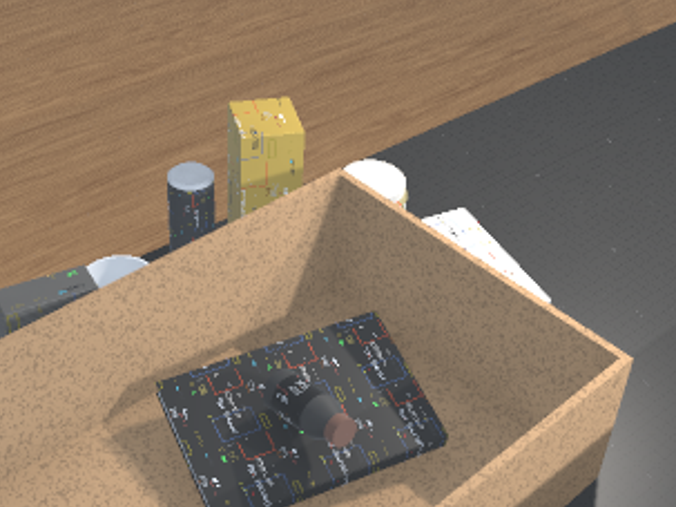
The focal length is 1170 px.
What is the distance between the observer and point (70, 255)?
2.40 metres

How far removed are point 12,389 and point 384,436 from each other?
0.36m

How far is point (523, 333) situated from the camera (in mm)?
1184

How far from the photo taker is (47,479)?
3.817 ft

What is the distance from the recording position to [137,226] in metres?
2.49

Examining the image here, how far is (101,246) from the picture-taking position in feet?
7.98

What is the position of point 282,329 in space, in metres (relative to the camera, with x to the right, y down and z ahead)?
(-0.063, 0.087, 1.345)

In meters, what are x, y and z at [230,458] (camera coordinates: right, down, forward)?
(-0.104, 0.200, 1.152)

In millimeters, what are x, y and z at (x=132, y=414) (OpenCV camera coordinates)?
(-212, 166, 1234)

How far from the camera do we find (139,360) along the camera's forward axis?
1.21 m

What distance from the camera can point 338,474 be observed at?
45.31 inches

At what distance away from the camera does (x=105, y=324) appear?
1149 mm

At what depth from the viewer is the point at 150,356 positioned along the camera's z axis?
1223 millimetres
